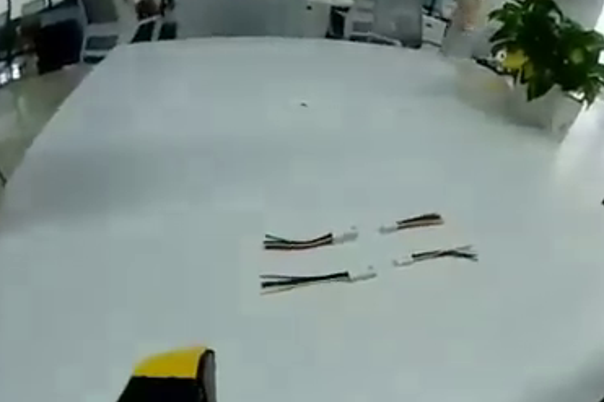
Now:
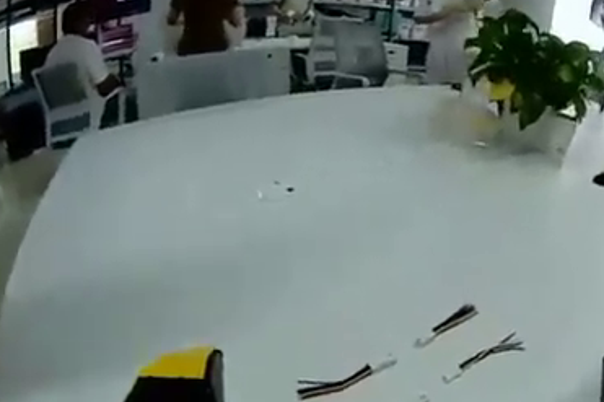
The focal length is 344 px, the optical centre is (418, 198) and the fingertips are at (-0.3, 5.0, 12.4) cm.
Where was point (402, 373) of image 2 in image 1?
[359, 248]
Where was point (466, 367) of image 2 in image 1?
[418, 258]
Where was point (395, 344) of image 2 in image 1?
[359, 223]
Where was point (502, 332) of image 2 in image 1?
[460, 242]
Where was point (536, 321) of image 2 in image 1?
[497, 242]
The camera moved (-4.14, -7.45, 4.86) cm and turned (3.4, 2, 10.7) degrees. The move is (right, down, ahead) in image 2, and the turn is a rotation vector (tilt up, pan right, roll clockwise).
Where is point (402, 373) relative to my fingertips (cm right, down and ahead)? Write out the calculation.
Match in image 1: (359, 248)
Lens distortion: too large to triangulate
Estimated depth ≈ 27.3 cm
Right of the camera ≈ -1.3 cm
Down from the camera ≈ 15.3 cm
From the fingertips = (right, down, depth) - fingertips = (-1.3, 15.3, 27.3) - (-0.3, 5.0, 12.4) = (-1.0, 10.3, 14.9) cm
Would the fingertips close on that exact spot? no
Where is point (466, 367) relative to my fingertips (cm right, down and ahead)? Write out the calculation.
Match in image 1: (418, 258)
Lens distortion: too large to triangulate
Estimated depth ≈ 28.6 cm
Right of the camera ≈ 4.4 cm
Down from the camera ≈ 15.4 cm
From the fingertips = (right, down, depth) - fingertips = (4.4, 15.4, 28.6) - (-0.3, 5.0, 12.4) = (4.7, 10.4, 16.2) cm
Would the fingertips close on that exact spot? no
